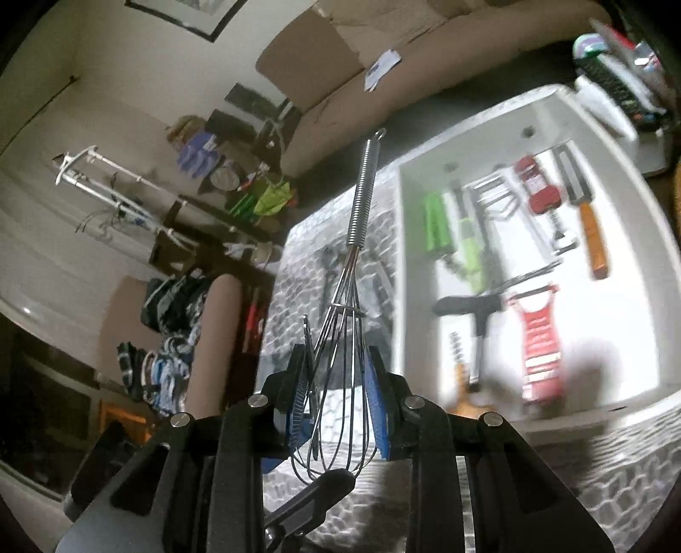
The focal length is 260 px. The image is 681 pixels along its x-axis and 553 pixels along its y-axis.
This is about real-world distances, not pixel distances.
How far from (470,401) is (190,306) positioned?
1.141 meters

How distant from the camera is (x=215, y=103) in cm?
142.7

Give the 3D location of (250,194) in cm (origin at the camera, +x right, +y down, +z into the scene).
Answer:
(-53.2, -55.4, 152.9)

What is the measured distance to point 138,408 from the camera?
814 mm

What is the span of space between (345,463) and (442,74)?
3.621 ft

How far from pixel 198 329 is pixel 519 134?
3.910 feet

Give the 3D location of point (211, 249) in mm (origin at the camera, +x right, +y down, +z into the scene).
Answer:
(-545, -148, 1066)

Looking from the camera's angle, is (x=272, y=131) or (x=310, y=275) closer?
(x=310, y=275)

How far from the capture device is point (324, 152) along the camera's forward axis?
1.027 meters

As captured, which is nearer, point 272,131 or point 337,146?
point 337,146

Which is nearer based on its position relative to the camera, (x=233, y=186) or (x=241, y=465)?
(x=241, y=465)

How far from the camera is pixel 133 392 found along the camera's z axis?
768 millimetres

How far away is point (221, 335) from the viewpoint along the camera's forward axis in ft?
3.169

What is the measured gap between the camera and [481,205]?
1.120 ft

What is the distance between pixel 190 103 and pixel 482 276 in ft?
7.034

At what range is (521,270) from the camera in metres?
0.269

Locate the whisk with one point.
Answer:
(345,353)

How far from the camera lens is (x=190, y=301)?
106.3 cm

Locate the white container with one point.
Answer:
(617, 238)
